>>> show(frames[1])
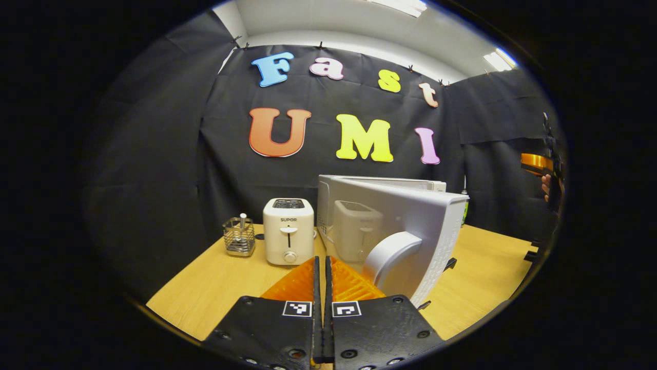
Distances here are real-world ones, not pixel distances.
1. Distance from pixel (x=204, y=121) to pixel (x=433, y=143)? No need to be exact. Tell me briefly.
Just about 136 cm.
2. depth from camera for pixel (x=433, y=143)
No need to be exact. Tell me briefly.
That's 90 cm.
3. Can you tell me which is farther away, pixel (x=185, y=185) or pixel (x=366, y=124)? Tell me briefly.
That would be pixel (x=366, y=124).
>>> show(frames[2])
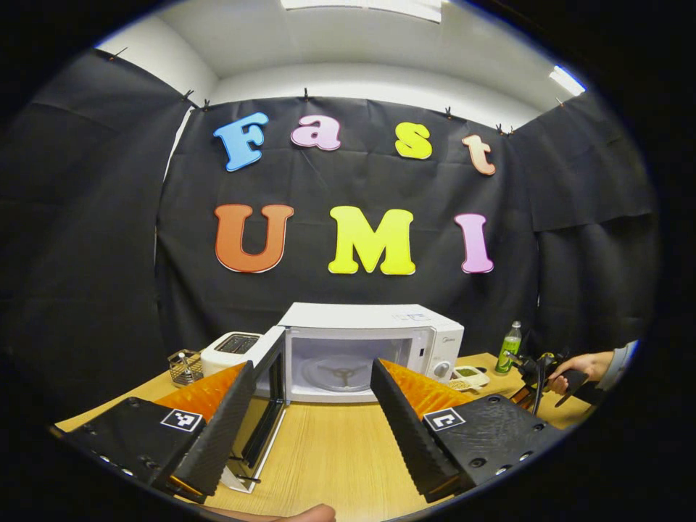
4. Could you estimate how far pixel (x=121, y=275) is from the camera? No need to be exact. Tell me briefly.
Pixel (x=121, y=275) sits about 51 cm away.
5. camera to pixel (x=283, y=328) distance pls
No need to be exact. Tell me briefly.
Roughly 42 cm.
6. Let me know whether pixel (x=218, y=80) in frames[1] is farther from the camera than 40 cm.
Yes.
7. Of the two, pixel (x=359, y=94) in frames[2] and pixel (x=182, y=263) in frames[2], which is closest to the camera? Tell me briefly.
Pixel (x=182, y=263) in frames[2] is the nearer one.
